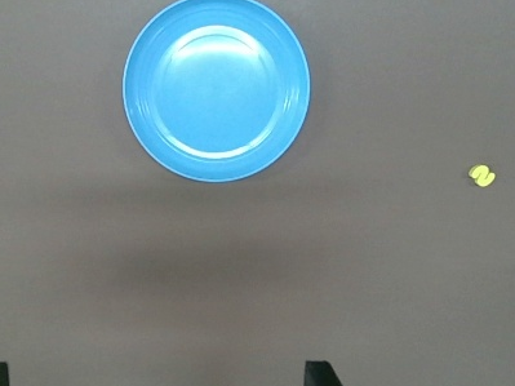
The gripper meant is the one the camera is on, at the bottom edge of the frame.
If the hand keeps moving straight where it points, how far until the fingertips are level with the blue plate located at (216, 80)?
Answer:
0.393 m
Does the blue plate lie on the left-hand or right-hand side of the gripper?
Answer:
right
